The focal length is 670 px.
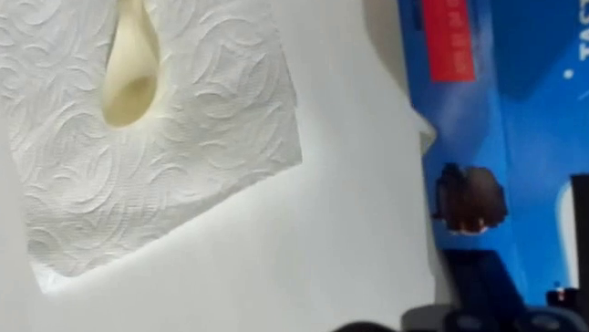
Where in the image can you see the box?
(559, 109)

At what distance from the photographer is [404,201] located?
10.33 inches

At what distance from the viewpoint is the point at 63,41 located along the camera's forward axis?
0.378 metres

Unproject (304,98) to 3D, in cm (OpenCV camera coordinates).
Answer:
(0.5, -2.8, 29.2)

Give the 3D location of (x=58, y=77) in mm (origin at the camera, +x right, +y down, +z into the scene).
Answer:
(-126, -47, 378)

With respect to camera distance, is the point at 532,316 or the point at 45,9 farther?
the point at 45,9

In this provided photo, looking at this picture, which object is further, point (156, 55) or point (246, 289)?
point (156, 55)

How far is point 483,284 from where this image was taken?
143mm

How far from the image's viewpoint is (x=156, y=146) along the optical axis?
336 mm

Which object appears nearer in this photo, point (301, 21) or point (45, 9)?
point (301, 21)

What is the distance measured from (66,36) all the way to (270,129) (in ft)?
0.477

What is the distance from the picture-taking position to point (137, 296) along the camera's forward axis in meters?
0.334

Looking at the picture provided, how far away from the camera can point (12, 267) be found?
0.386m

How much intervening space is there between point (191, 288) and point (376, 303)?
97mm

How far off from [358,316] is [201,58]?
0.469 ft

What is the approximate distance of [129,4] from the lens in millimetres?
347

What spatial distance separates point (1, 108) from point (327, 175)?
22.0 cm

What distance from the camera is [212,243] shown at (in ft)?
1.022
